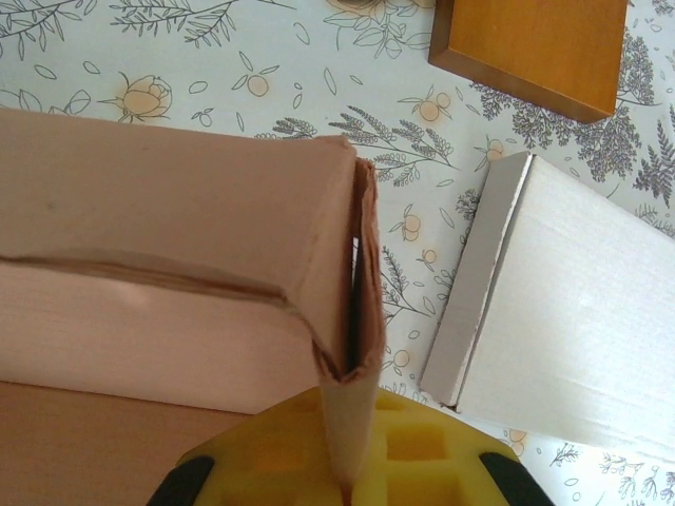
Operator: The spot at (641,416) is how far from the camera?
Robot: 23.9 cm
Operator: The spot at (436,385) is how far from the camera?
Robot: 20.1 cm
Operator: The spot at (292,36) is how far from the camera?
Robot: 18.9 cm
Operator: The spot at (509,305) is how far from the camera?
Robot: 19.9 cm
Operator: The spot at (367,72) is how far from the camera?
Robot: 20.3 cm
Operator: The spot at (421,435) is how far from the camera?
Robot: 7.1 cm
